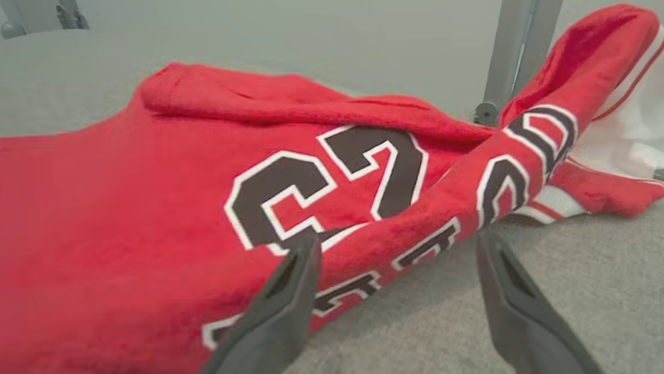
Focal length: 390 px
the spot at pixel (232, 220) depth estimate = 0.166 m
the spot at pixel (479, 7) depth estimate = 0.506 m
d(the spot at pixel (574, 320), the spot at pixel (479, 7)) = 0.473 m
which farther the spot at pixel (375, 207) or the spot at pixel (581, 174) = the spot at pixel (581, 174)
